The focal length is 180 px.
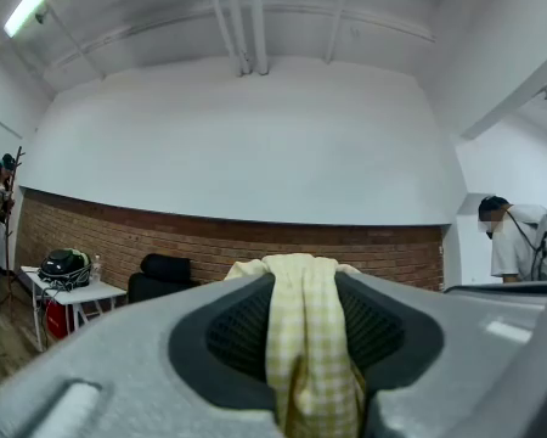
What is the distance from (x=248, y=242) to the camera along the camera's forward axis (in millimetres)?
1341

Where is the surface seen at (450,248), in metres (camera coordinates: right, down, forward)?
(1.432, 0.314, 1.111)

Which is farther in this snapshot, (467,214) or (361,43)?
(361,43)

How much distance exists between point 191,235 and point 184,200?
270 millimetres

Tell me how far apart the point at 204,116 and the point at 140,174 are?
72.4 cm

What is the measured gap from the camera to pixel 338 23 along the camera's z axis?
3.175ft

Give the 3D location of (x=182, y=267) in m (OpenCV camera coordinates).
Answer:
(-0.648, 0.352, 1.292)

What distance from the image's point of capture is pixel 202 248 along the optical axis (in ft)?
4.48

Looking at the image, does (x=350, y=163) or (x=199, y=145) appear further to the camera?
(x=199, y=145)

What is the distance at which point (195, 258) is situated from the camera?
136.2 centimetres

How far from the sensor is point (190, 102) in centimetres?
142.9

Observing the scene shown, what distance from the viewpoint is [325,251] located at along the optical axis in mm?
1285

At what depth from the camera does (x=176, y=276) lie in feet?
4.15

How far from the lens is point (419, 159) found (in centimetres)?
117.7

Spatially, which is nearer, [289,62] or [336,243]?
[336,243]

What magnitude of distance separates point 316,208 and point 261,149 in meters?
0.60

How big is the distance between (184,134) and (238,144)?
0.50m

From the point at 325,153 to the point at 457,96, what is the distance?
137.6cm

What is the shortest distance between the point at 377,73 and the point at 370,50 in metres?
0.26

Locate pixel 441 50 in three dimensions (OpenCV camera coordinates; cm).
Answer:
(157.0, -158.0, 82.9)

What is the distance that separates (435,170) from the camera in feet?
3.77
